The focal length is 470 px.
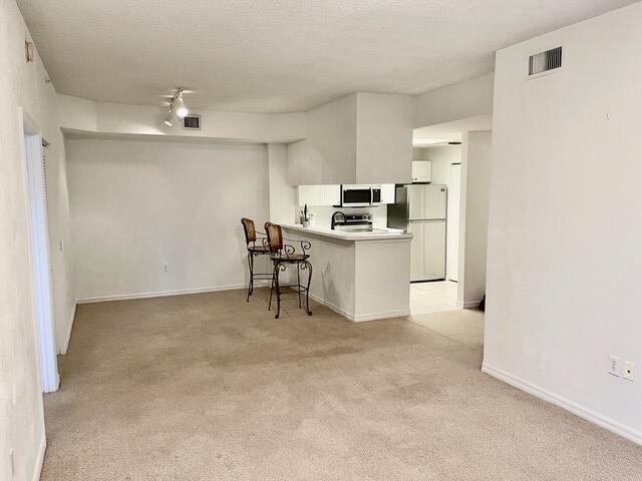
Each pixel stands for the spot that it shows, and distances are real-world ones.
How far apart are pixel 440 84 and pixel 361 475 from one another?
3793mm

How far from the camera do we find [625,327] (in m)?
2.85

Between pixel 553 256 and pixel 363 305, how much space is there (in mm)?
2485

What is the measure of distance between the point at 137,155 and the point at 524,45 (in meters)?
5.12

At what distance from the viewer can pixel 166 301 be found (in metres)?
6.52

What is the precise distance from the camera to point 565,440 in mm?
2824

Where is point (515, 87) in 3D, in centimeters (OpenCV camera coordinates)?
(144, -113, 350)

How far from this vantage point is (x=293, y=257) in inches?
228

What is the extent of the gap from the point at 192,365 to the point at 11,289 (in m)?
2.16

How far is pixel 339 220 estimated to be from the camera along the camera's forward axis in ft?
23.9

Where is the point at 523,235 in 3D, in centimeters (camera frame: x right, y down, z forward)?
(150, -3, 350)

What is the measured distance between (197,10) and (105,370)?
296 centimetres

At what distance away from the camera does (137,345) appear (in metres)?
4.66

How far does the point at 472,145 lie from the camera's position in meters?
5.85

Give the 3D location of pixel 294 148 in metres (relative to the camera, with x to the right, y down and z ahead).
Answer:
(-0.39, -1.35, 6.93)

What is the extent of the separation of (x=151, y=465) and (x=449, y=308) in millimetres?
4291

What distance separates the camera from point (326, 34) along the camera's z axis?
3.21 metres

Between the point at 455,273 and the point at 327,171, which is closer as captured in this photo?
the point at 327,171

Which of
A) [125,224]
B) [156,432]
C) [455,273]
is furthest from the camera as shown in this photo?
[455,273]

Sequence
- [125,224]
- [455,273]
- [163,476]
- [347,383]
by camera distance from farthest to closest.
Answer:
1. [455,273]
2. [125,224]
3. [347,383]
4. [163,476]

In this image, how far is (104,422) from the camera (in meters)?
3.10

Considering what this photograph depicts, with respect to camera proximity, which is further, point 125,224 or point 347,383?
point 125,224

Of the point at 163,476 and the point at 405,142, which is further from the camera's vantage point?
the point at 405,142
